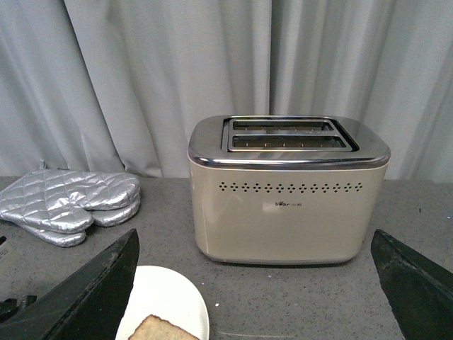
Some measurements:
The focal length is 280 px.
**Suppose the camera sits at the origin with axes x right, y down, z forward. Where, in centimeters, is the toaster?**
[7.0, 1.5, 32.7]

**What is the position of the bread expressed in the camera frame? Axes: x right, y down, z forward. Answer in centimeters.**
[-8.4, 17.7, 31.8]

